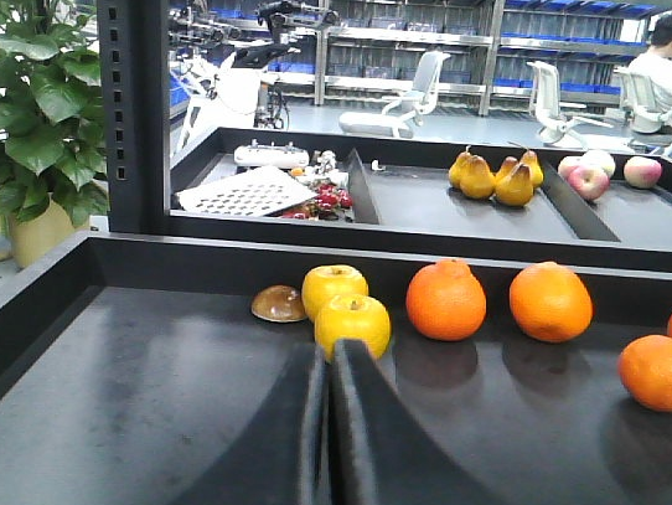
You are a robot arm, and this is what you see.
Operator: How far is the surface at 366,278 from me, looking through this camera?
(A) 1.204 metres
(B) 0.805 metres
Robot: (B)
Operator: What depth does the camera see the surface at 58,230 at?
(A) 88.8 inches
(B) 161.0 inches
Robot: (A)
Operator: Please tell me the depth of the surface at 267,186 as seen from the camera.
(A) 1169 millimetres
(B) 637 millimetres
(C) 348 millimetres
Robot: (A)
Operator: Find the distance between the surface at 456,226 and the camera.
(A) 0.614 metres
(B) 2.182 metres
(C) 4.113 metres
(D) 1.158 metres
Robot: (D)
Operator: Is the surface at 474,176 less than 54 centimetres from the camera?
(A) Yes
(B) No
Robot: (B)
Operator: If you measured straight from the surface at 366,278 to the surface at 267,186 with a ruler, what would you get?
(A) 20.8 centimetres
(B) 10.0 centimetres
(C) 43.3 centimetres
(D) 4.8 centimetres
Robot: (C)
